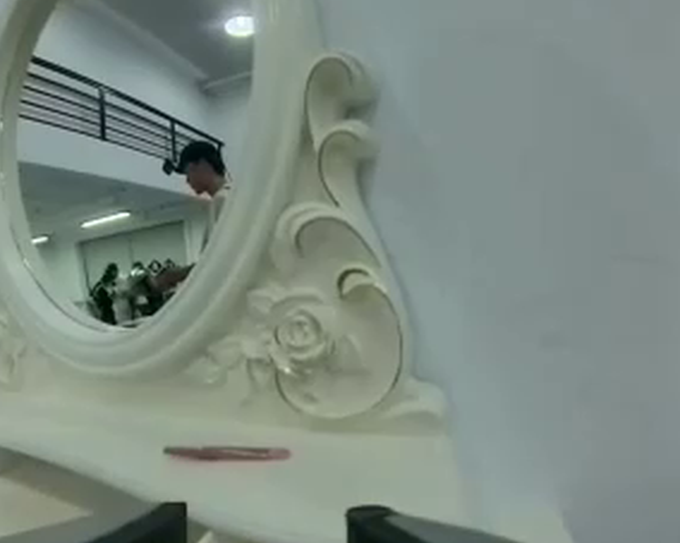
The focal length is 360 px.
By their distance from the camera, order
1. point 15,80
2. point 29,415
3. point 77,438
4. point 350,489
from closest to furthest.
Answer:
point 350,489
point 77,438
point 29,415
point 15,80

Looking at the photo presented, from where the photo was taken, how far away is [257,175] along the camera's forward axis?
0.298 metres

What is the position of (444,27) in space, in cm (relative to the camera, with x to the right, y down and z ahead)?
(9.8, -21.7, 30.1)

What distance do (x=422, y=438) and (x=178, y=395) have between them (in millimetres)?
249

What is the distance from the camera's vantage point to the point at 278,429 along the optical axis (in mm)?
317

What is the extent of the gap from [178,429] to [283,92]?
12.86 inches

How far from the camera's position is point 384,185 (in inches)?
12.66

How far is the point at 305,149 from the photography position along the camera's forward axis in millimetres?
297

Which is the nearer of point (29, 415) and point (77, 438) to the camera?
point (77, 438)

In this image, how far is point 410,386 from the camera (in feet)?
0.999

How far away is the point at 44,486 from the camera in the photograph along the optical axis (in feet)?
0.982

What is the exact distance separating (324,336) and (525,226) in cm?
19.1

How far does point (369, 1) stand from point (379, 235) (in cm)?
22.2

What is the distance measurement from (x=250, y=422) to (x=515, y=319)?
0.858ft

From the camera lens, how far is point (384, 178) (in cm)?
32.1

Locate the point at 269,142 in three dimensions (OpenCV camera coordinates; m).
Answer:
(-0.056, -0.109, 0.294)

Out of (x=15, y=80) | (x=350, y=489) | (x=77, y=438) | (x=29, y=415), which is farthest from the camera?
(x=15, y=80)

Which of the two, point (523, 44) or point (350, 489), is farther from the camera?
point (523, 44)

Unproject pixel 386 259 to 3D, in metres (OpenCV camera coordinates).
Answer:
(0.037, -0.010, 0.294)

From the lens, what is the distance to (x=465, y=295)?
31.1 centimetres

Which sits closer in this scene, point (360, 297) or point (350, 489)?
point (350, 489)

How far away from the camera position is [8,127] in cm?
41.8

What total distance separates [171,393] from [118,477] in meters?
0.127
